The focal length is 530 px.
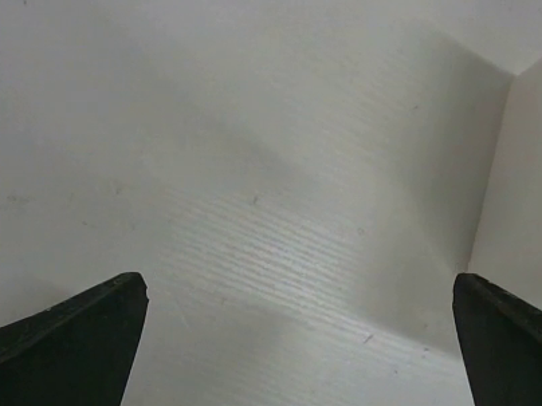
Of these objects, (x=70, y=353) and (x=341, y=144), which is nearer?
(x=70, y=353)

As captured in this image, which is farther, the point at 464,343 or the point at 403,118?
the point at 403,118

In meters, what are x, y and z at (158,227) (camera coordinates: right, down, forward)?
(-0.040, 0.009, 0.195)

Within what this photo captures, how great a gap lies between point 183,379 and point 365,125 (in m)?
0.130

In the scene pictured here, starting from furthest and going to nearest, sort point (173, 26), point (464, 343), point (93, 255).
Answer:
point (173, 26) → point (93, 255) → point (464, 343)

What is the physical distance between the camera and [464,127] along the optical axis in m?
0.250

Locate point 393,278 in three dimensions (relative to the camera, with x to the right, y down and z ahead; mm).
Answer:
(53, 33, 222)

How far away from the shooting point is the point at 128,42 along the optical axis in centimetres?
20.5

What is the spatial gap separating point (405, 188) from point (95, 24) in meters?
0.141

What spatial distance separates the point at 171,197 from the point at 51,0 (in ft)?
0.268

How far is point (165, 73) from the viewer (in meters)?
0.207

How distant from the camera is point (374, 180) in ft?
0.750

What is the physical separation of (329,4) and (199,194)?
0.353 ft

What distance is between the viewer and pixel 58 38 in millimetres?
197

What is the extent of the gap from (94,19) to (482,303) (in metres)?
0.168

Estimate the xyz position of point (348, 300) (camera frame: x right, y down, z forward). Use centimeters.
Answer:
(3.2, 4.1, 21.4)

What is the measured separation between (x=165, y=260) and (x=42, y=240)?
4.1 cm

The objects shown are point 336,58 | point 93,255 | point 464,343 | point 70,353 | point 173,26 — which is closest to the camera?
point 70,353

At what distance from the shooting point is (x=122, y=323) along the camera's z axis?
137 mm

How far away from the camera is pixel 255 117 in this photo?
216mm

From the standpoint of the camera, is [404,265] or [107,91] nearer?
[107,91]

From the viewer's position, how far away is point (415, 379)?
0.217 m

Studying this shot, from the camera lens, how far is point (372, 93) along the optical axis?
0.237m
